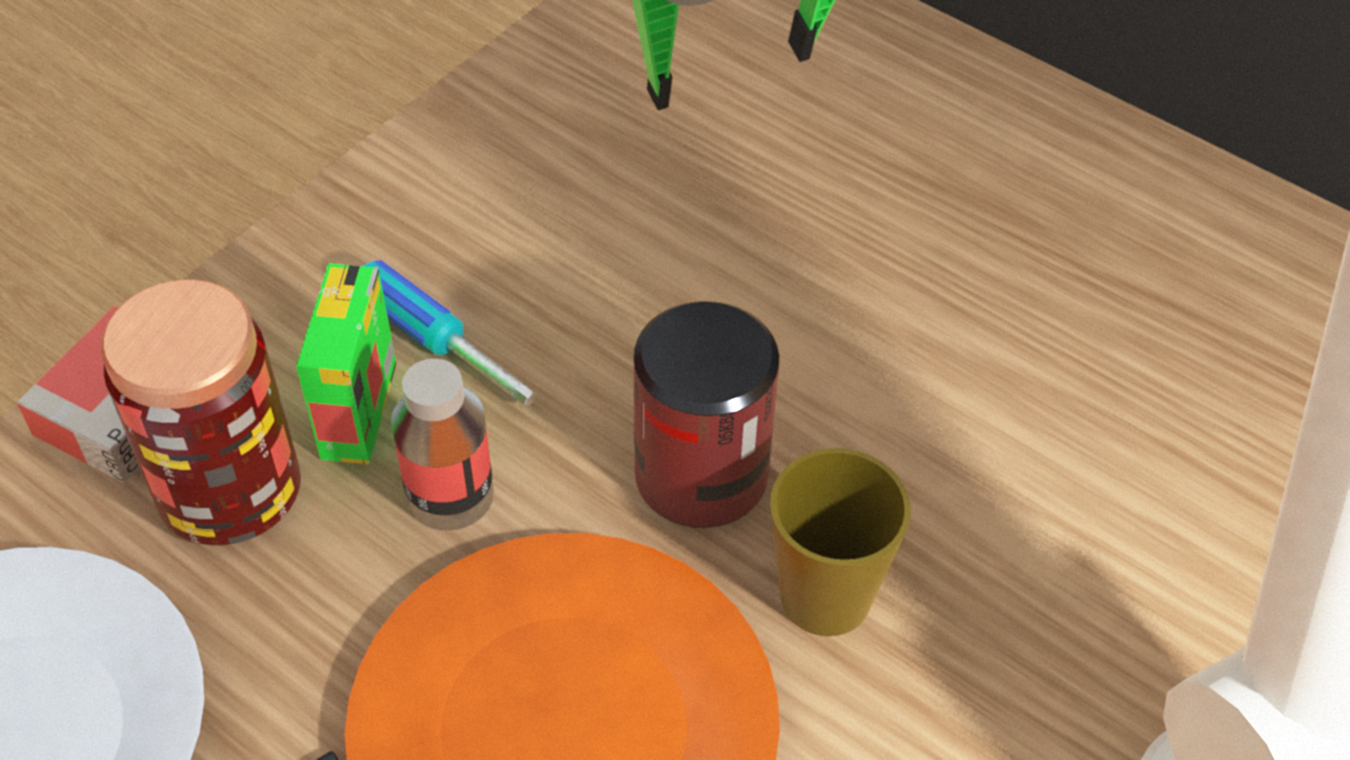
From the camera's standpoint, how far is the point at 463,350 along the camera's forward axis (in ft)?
3.204

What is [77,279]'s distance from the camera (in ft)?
6.375

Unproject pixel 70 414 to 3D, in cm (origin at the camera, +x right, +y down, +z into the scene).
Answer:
(-32.9, 1.9, 92.7)

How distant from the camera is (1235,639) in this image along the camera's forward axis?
0.887 meters

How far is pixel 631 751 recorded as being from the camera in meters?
0.839

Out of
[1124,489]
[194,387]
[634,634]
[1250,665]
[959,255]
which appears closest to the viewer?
[1250,665]

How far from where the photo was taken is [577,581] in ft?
2.924

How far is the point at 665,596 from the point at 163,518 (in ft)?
0.893

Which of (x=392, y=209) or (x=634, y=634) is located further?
(x=392, y=209)

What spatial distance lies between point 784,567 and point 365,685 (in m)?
0.217

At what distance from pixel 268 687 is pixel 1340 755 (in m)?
0.506

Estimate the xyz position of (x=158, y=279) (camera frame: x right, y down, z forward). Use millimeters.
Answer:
(-590, -115, 1945)

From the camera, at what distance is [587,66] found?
115.2 cm

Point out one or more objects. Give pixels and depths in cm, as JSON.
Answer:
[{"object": "jar", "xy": [202, 411], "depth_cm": 82.2}, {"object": "bottle", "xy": [442, 447], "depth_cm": 86.6}]

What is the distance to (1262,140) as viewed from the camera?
3.559ft

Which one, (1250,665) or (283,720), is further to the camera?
(283,720)

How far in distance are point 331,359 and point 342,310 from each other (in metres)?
0.034

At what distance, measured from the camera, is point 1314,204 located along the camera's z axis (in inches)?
42.53
